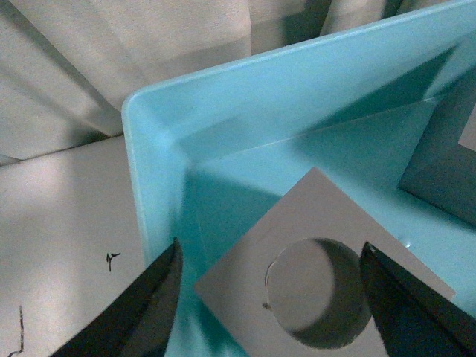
The box at (x=222, y=137) is located 14.4 centimetres from the end effector's fingertips.
